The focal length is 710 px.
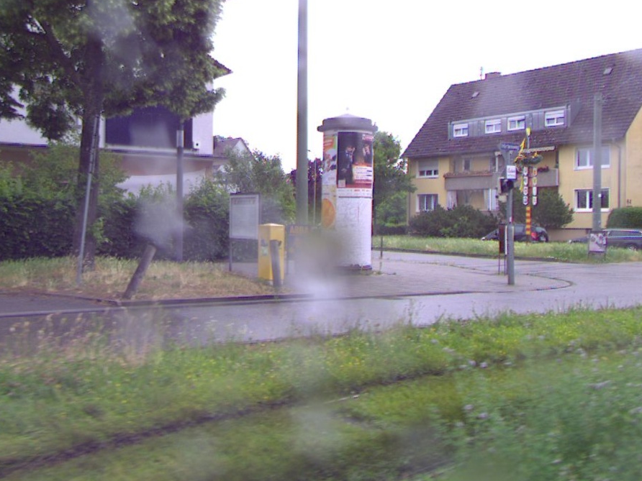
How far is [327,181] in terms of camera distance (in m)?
19.4

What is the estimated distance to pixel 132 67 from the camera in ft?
58.3

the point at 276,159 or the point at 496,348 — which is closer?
the point at 496,348

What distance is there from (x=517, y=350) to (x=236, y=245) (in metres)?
15.3

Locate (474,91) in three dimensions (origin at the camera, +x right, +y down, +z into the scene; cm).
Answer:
(1270, -1217, 6251)

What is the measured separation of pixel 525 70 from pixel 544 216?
17208mm

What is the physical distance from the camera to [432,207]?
177 feet

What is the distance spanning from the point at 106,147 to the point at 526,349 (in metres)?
17.3

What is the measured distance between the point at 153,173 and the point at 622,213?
3108 cm

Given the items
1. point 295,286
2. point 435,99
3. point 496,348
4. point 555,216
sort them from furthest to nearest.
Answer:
1. point 435,99
2. point 555,216
3. point 295,286
4. point 496,348

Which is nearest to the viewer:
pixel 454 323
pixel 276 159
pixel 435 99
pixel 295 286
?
pixel 454 323

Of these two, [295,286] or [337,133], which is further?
[337,133]

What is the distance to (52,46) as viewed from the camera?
14.3 metres

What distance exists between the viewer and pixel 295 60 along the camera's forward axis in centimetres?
1817

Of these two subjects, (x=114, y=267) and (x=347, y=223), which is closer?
(x=114, y=267)

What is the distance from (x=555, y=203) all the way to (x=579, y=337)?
40.4 m

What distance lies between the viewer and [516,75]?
60.3m

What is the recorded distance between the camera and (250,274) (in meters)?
15.9

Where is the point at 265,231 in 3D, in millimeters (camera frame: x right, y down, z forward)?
(-1284, -184, 15965)

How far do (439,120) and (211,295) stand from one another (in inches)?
2059

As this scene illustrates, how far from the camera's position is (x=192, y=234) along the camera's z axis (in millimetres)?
21363

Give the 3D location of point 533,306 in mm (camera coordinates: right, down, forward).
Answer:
(2900, 875, 10577)

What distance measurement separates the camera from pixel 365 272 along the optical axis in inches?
725
